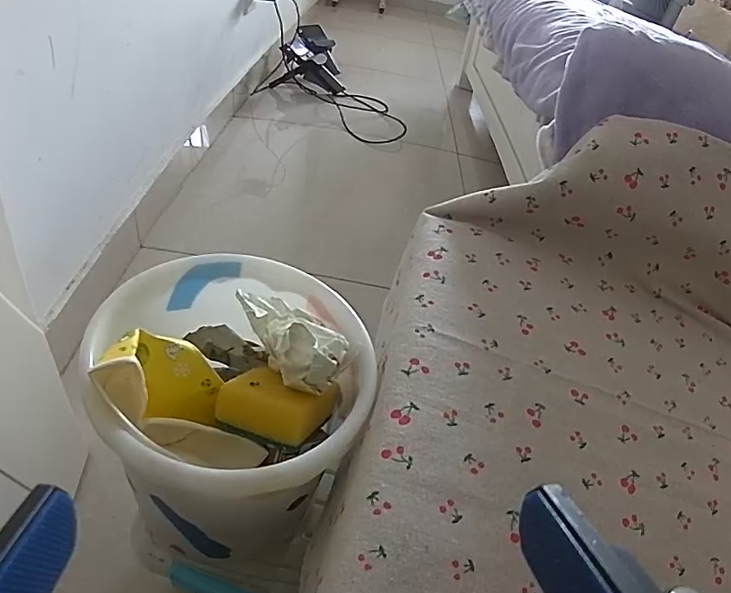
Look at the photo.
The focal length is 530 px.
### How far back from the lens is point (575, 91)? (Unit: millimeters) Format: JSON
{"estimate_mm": 431}

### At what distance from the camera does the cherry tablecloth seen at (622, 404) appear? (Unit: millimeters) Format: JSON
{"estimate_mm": 331}

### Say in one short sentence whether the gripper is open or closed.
The gripper is open.

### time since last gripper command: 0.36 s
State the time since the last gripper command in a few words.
0.36 s

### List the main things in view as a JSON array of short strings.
["white bin", "yellow sponge", "crumpled paper", "yellow wrapper", "cherry-print cloth", "lilac bedding", "black cables", "tiled floor", "white wall"]

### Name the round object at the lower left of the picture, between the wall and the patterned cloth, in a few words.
A white trash bin

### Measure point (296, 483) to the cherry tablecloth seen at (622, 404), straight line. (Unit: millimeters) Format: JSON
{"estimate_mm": 225}

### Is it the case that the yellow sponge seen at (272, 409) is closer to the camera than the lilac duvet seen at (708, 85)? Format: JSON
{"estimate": true}

